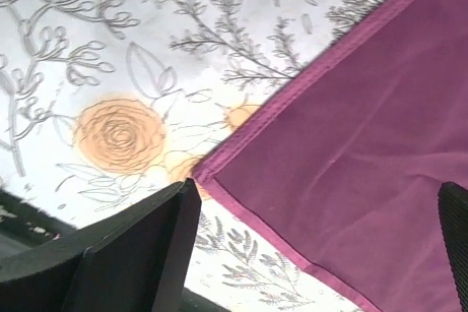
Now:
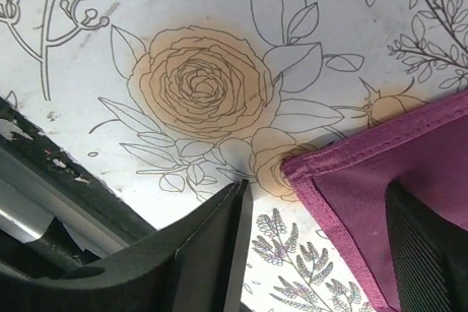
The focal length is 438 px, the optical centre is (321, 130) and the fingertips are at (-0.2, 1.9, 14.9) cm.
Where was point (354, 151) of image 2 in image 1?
[232, 148]
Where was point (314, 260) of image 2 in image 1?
[242, 242]
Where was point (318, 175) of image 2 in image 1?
[217, 172]
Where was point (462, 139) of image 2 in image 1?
[295, 121]
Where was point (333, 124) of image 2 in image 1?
[211, 136]
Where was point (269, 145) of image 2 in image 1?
[176, 163]
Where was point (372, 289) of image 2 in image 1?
[292, 253]
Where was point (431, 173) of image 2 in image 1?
[287, 149]
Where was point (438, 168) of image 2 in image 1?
[289, 144]
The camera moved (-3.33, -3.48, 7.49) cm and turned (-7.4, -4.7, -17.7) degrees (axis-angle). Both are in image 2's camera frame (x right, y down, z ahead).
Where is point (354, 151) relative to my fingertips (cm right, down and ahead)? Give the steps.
In image 1: (232, 148)
Lens distortion: small
Corrected for the turn = (232, 148) rotated by (7.4, 4.7, 17.7) degrees = (275, 70)
Shift in y = 70 − 151 = -81 px
Pixels from centre = 70 − 130 = -60 px
Depth = (focal length × move down − pixels from centre × move ahead) ÷ shift = (438 × (-3.48) − (-60) × 7.49) ÷ (-81) = (-1524.24 − (-449.4)) ÷ (-81) = -1074.84 ÷ (-81) = 13.3 cm
Right of the camera = (x − centre x) × depth ÷ focal length = (354 − 321) × 13.3 ÷ 438 = 1.0 cm
Down from the camera = (y − centre y) × depth ÷ focal length = (151 − 130) × 13.3 ÷ 438 = 0.6 cm
From the fingertips = (right, down, depth) − fingertips = (1.0, 0.6, 13.3) − (-0.2, 1.9, 14.9) = (1.2, -1.3, -1.6) cm
Between the fingers? no
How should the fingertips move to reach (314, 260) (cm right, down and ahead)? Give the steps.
In image 1: (242, 242)
Lens distortion: small
Corrected for the turn = (242, 242) rotated by (7.4, 4.7, 17.7) degrees = (259, 160)
Shift in y = 160 − 260 = -100 px
Pixels from centre = 160 − 130 = 30 px
Depth = (focal length × move down − pixels from centre × move ahead) ÷ shift = (438 × (-3.48) − 30 × 7.49) ÷ (-100) = (-1524.24 − 224.7) ÷ (-100) = -1748.94 ÷ (-100) = 17.5 cm
Right of the camera = (x − centre x) × depth ÷ focal length = (314 − 321) × 17.5 ÷ 438 = -0.3 cm
Down from the camera = (y − centre y) × depth ÷ focal length = (260 − 130) × 17.5 ÷ 438 = 5.2 cm
From the fingertips = (right, down, depth) − fingertips = (-0.3, 5.2, 17.5) − (-0.2, 1.9, 14.9) = (-0.1, 3.3, 2.6) cm
Between the fingers? no
